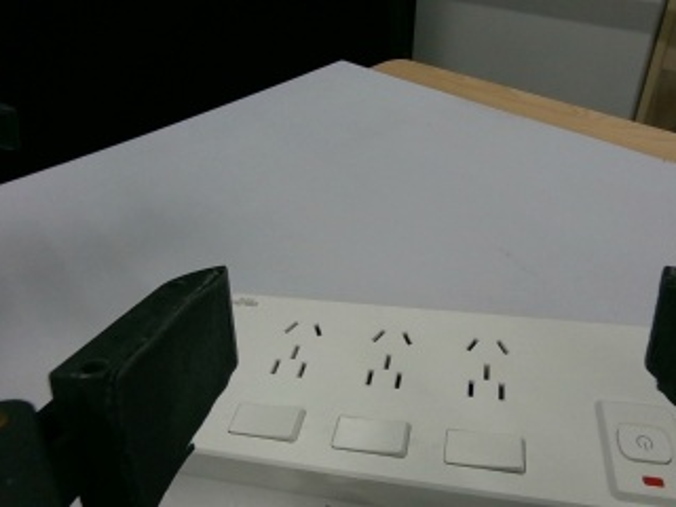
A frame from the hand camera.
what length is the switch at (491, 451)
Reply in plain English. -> Measured end to end, the switch at (491, 451) is approximately 1 inch.
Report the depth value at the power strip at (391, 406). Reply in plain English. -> The power strip at (391, 406) sits 7 inches from the camera.
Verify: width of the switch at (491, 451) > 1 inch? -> no
